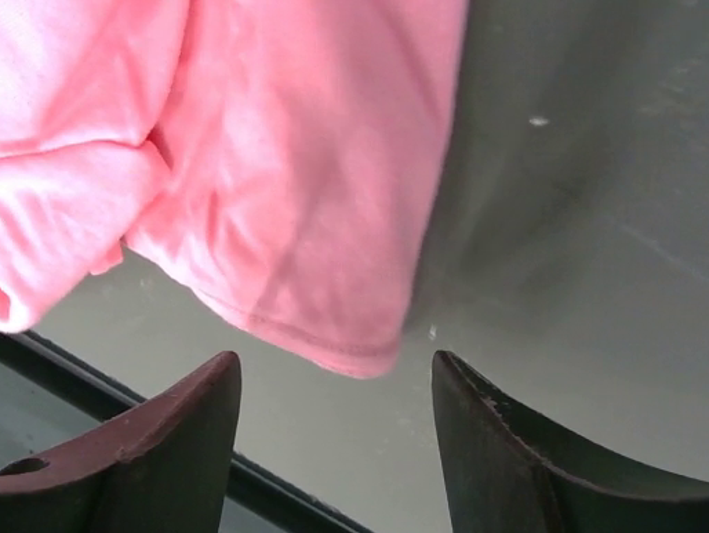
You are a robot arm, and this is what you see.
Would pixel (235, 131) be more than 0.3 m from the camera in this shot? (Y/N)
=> N
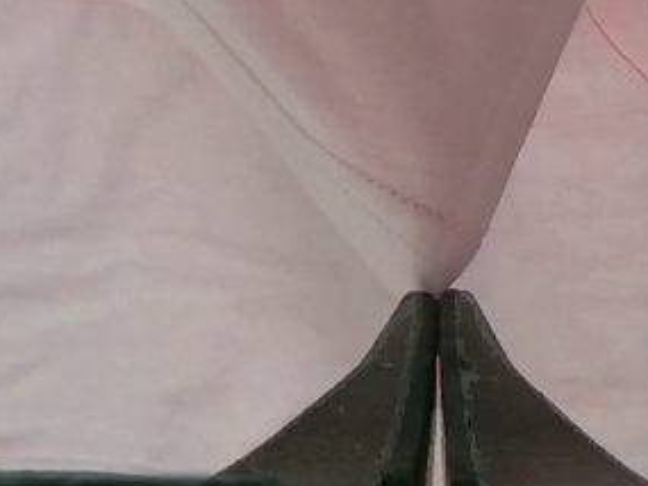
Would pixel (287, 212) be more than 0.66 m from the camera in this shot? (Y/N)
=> N
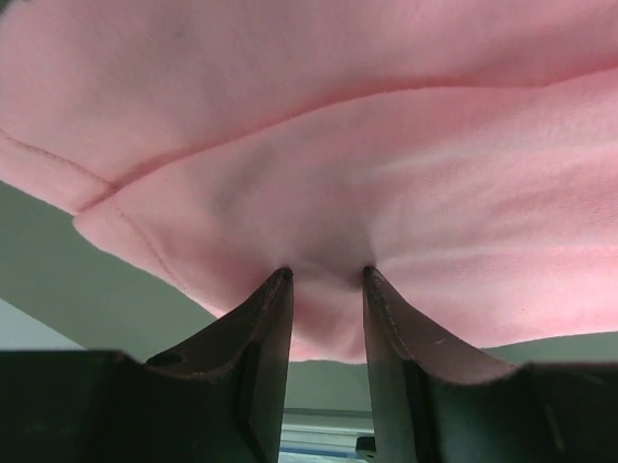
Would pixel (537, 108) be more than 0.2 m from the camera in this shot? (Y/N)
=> N
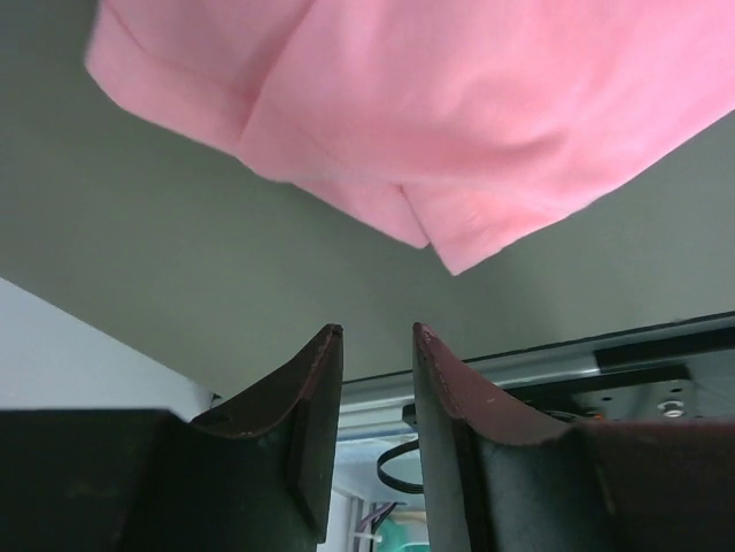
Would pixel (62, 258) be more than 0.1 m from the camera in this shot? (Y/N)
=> Y
